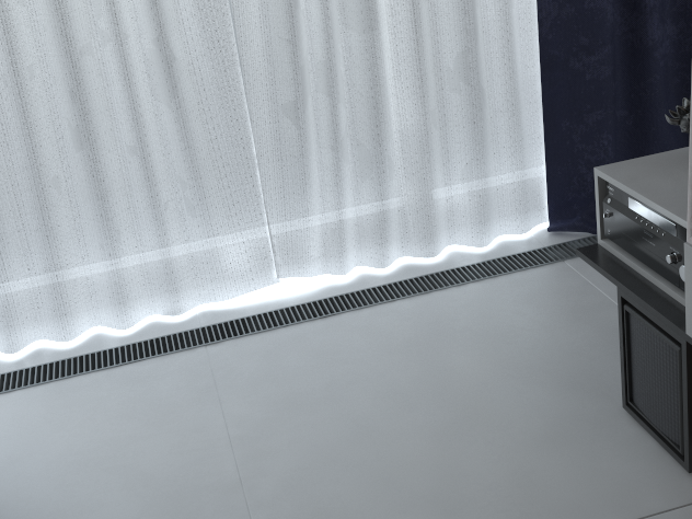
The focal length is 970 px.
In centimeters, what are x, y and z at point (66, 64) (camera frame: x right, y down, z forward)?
(-74, -52, 250)

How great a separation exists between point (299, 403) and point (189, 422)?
27cm

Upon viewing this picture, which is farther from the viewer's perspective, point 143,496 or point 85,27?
point 85,27

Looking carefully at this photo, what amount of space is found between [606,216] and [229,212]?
112 cm

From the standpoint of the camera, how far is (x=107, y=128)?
8.66ft

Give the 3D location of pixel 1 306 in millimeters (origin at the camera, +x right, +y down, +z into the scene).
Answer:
(-968, 130, 2717)

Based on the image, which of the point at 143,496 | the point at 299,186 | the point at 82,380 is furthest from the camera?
the point at 299,186

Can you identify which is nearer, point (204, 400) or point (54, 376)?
point (204, 400)

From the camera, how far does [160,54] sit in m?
2.55

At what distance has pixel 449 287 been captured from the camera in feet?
9.34

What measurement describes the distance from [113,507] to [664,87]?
6.65 ft

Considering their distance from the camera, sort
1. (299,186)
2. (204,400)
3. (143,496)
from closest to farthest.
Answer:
(143,496) < (204,400) < (299,186)

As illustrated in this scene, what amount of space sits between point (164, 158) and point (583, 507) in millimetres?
1453

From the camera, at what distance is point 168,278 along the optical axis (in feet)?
9.25

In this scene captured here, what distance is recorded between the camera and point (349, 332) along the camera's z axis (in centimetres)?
268

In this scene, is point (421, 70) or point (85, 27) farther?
point (421, 70)

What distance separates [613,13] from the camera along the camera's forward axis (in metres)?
2.92

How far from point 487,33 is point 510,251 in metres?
0.67

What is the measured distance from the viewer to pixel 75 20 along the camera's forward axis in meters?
2.47

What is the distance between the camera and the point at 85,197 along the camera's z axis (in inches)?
106

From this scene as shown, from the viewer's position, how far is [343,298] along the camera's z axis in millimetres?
2889

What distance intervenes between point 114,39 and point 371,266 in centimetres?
104

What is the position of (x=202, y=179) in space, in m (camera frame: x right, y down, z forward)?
(-0.41, -0.23, 2.72)
